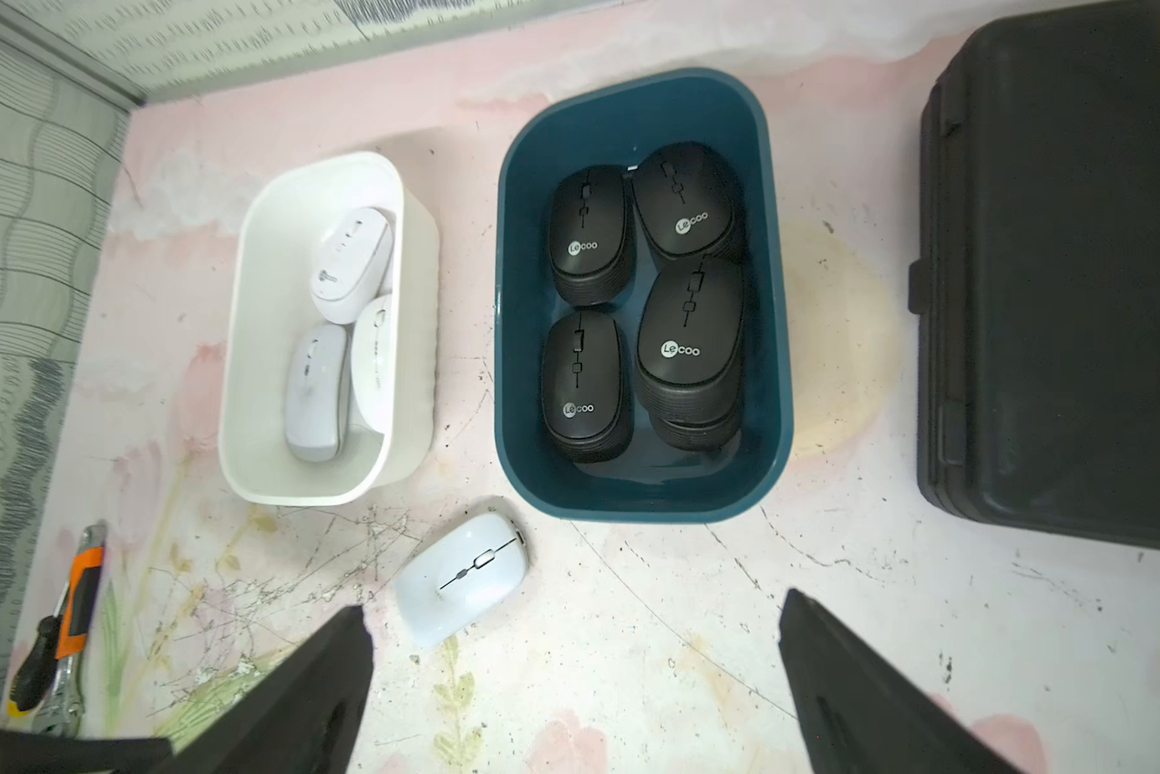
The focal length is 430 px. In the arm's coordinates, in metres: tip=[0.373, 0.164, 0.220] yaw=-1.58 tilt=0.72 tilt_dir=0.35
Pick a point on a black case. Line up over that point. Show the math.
Black case: pixel (1053, 275)
Spot straight below the gripper: (664, 527)
Offset right in the image ≈ 0.178 m
Offset up in the image ≈ 0.112 m
Image right, in the arm's axes = (cos(yaw), sin(yaw)) = (cos(-1.58), sin(-1.58)) = (-0.009, -1.000)
Image up, in the arm's axes = (-sin(yaw), cos(yaw)) = (1.000, -0.009)
Move = offset right × image right + offset up × image up = 0.178 × (-0.009, -1.000) + 0.112 × (1.000, -0.009) = (0.110, -0.179) m
New position = tip + move = (0.373, 0.164) + (0.110, -0.179) = (0.483, -0.015) m
Length of the move = √(0.110² + (-0.179)²) = 0.210 m
Lined up already (within 0.02 m)? 0.210 ≥ 0.02, so no
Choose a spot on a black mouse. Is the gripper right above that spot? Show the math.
Black mouse: pixel (585, 385)
Spot straight below the gripper: (664, 527)
Offset right in the image ≈ -0.044 m
Offset up in the image ≈ 0.085 m
Image right, in the arm's axes = (cos(yaw), sin(yaw)) = (cos(-1.58), sin(-1.58)) = (-0.009, -1.000)
Image up, in the arm's axes = (-sin(yaw), cos(yaw)) = (1.000, -0.009)
Move = offset right × image right + offset up × image up = -0.044 × (-0.009, -1.000) + 0.085 × (1.000, -0.009) = (0.085, 0.043) m
New position = tip + move = (0.373, 0.164) + (0.085, 0.043) = (0.458, 0.207) m
Length of the move = √(0.085² + 0.043²) = 0.095 m
Lined up (within 0.02 m)? 0.095 ≥ 0.02, so no
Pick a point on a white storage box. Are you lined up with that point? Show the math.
White storage box: pixel (318, 191)
Spot straight below the gripper: (664, 527)
Offset right in the image ≈ -0.270 m
Offset up in the image ≈ 0.246 m
Image right, in the arm's axes = (cos(yaw), sin(yaw)) = (cos(-1.58), sin(-1.58)) = (-0.009, -1.000)
Image up, in the arm's axes = (-sin(yaw), cos(yaw)) = (1.000, -0.009)
Move = offset right × image right + offset up × image up = -0.270 × (-0.009, -1.000) + 0.246 × (1.000, -0.009) = (0.248, 0.268) m
New position = tip + move = (0.373, 0.164) + (0.248, 0.268) = (0.621, 0.432) m
Length of the move = √(0.248² + 0.268²) = 0.365 m
Lined up (within 0.02 m)? 0.365 ≥ 0.02, so no
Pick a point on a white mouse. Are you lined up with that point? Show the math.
White mouse: pixel (464, 573)
Spot straight below the gripper: (664, 527)
Offset right in the image ≈ -0.134 m
Offset up in the image ≈ -0.031 m
Image right, in the arm's axes = (cos(yaw), sin(yaw)) = (cos(-1.58), sin(-1.58)) = (-0.009, -1.000)
Image up, in the arm's axes = (-sin(yaw), cos(yaw)) = (1.000, -0.009)
Move = offset right × image right + offset up × image up = -0.134 × (-0.009, -1.000) + (-0.031) × (1.000, -0.009) = (-0.030, 0.134) m
New position = tip + move = (0.373, 0.164) + (-0.030, 0.134) = (0.343, 0.298) m
Length of the move = √((-0.030)² + 0.134²) = 0.137 m
Lined up (within 0.02 m)? 0.137 ≥ 0.02, so no
